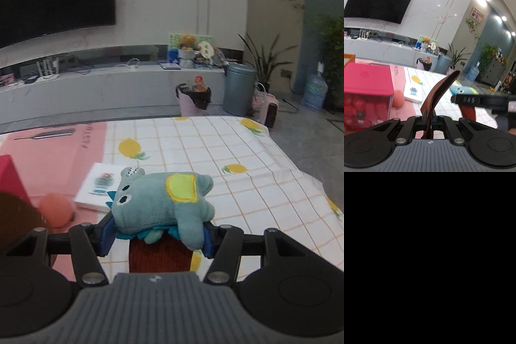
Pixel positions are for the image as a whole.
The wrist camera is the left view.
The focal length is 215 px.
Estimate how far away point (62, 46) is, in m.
1.473
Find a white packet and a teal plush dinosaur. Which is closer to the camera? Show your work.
White packet: at (100, 187), depth: about 32.5 cm
Teal plush dinosaur: at (160, 201), depth: about 11.7 cm
Comparison: 11.7 < 32.5
Closer: teal plush dinosaur
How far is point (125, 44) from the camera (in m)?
1.566
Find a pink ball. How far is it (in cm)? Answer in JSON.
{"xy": [56, 210], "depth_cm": 26.4}
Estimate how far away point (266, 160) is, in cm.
39.8
